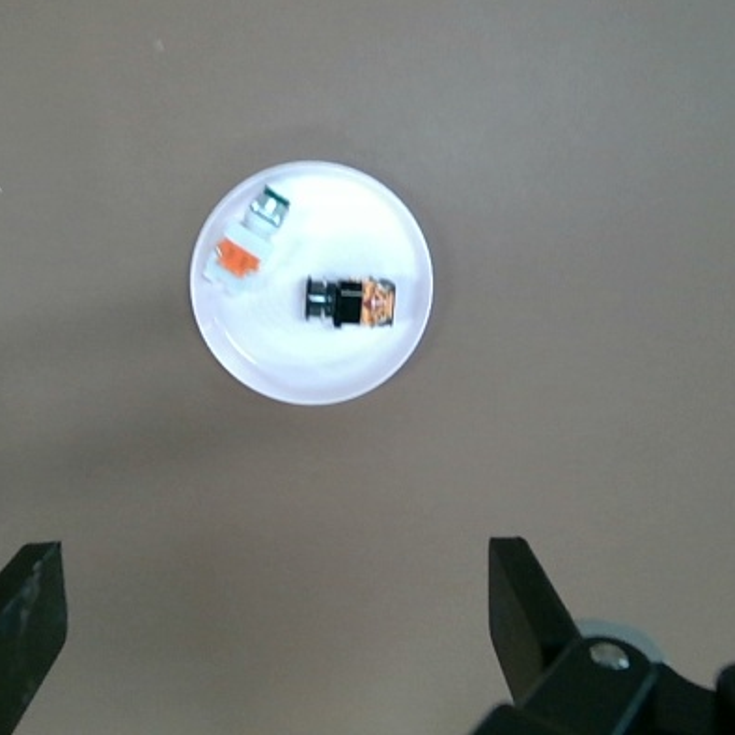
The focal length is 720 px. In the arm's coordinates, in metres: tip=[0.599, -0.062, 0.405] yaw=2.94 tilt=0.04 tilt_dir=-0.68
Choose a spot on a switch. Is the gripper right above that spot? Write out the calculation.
Switch: pixel (349, 303)
Going straight down, the gripper lands at: (324, 318)
Error right in the image ≈ 0.020 m
Error up in the image ≈ 0.012 m
Image right, in the arm's axes = (cos(yaw), sin(yaw)) = (cos(2.94), sin(2.94)) = (-0.980, 0.200)
Image up, in the arm's axes = (-sin(yaw), cos(yaw)) = (-0.200, -0.980)
Move = error right × image right + error up × image up = 0.020 × (-0.980, 0.200) + 0.012 × (-0.200, -0.980) = (-0.022, -0.008) m
Goal = tip + move = (0.599, -0.062) + (-0.022, -0.008) = (0.577, -0.070) m
Length of the move = √((-0.022)² + (-0.008)²) = 0.023 m
Lined up (within 0.02 m)? 0.023 ≥ 0.02, so no
